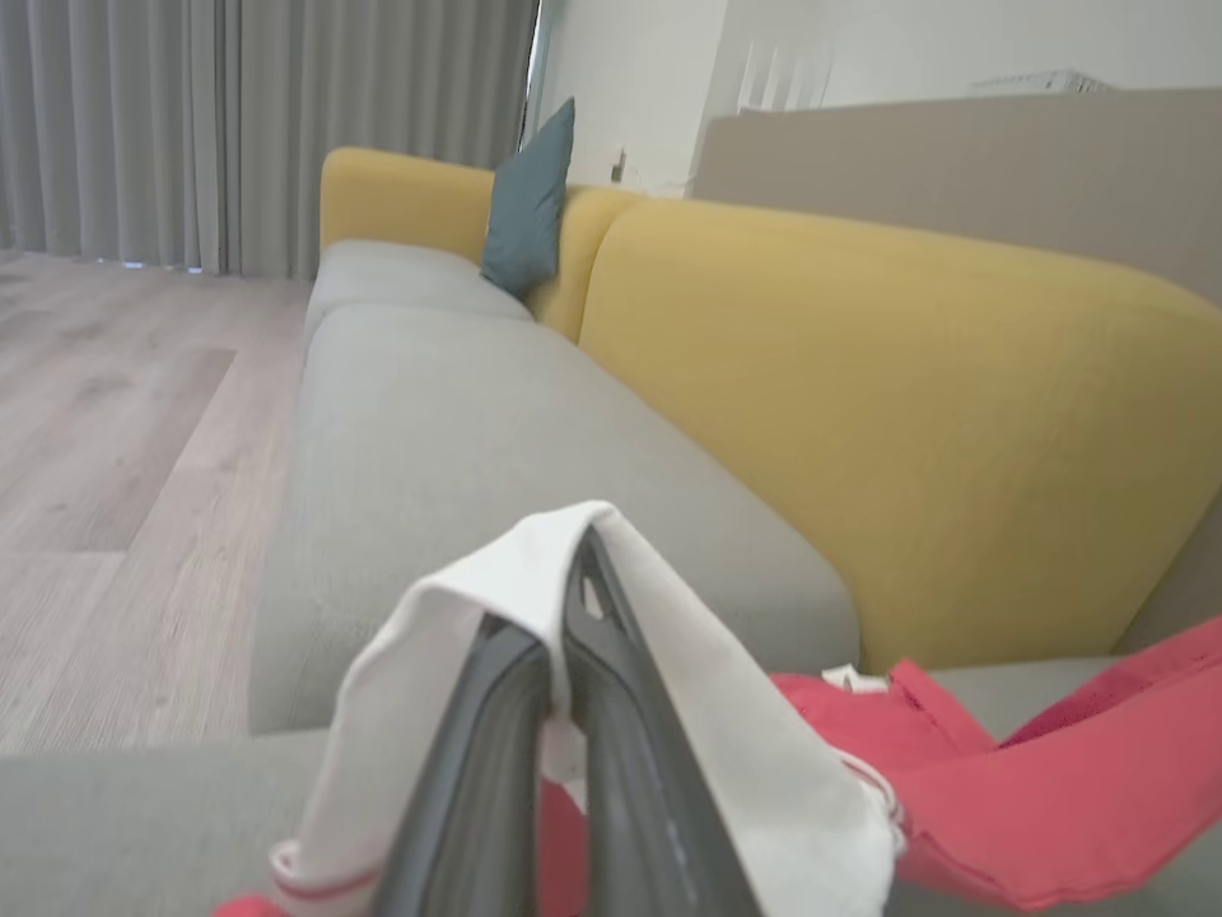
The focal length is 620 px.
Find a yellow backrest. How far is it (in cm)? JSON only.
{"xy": [975, 399], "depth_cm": 56.0}
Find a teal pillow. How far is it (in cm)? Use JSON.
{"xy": [528, 186], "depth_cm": 167.9}
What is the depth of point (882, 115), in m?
1.056
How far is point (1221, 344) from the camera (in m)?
0.516
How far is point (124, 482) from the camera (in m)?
1.181
